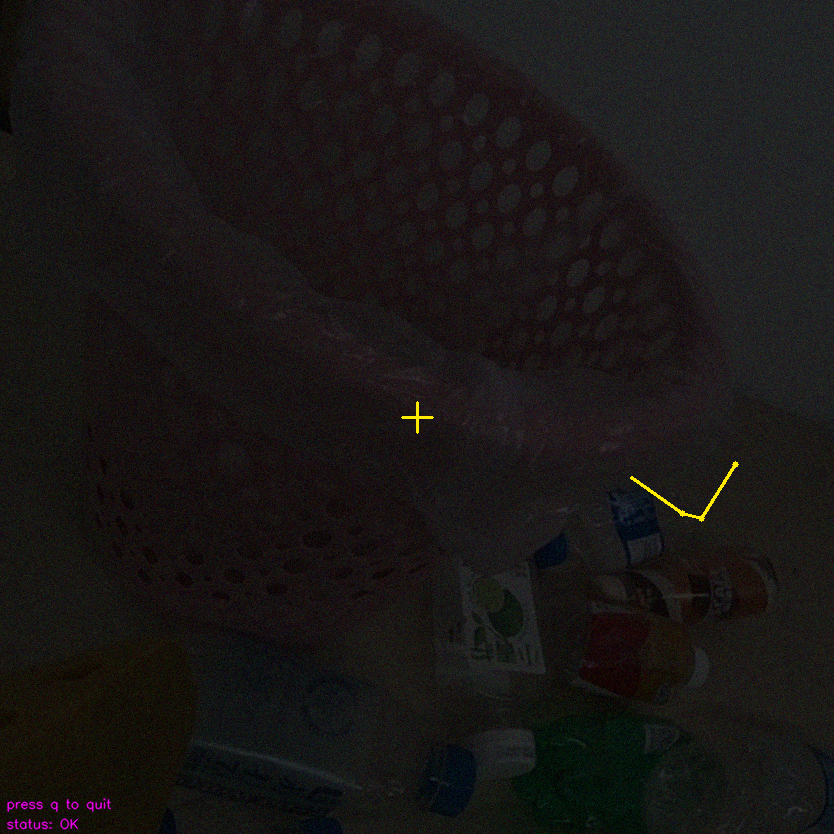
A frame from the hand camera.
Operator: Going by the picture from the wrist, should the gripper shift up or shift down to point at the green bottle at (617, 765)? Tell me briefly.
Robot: Down from the camera's view.
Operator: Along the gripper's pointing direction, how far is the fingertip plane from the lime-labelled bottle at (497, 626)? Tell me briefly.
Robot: 23.8 cm along the approach axis.
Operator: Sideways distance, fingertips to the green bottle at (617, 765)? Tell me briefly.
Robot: 5.6 cm to the right, more or less.
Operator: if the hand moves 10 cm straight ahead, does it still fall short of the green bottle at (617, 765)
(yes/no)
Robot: yes
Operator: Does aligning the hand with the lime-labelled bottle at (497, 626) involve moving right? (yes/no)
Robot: no
